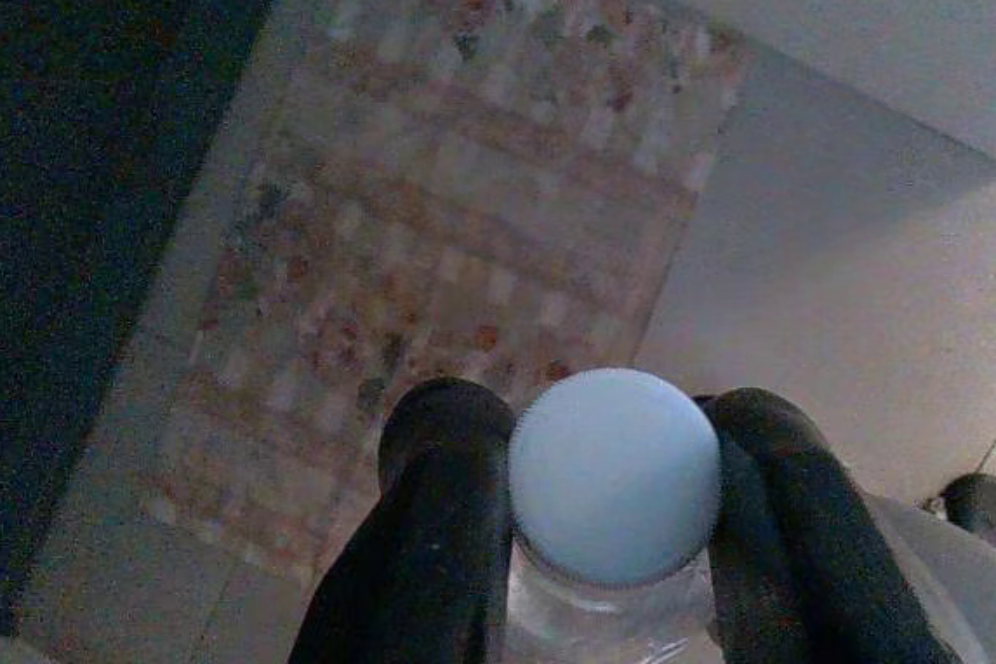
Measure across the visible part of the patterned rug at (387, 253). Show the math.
Physical span: about 41.3 cm
Edge pixels: (246, 195), (631, 355)
Apparent span = sqrt((631 - 246)^2 + (355 - 195)^2) = 417 px
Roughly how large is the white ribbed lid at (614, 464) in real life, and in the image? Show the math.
Physical span: about 2.6 cm
Edge pixels: (614, 369), (614, 584)
Apparent span = 584 - 369 = 215 px
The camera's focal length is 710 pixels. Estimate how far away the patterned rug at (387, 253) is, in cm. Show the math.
Depth = focal length * physical span / apparent span = 710 * 41.3 / 417 = 70.3 cm
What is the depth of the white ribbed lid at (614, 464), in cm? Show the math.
Depth = focal length * physical span / apparent span = 710 * 2.6 / 215 = 8.6 cm
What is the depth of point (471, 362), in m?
0.70
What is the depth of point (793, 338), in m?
0.67
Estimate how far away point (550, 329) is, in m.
0.69
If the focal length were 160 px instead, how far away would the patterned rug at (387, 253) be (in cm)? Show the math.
Depth = focal length * physical span / apparent span = 160 * 41.3 / 417 = 15.8 cm
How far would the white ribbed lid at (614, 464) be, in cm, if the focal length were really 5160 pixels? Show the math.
Depth = focal length * physical span / apparent span = 5160 * 2.6 / 215 = 62.4 cm
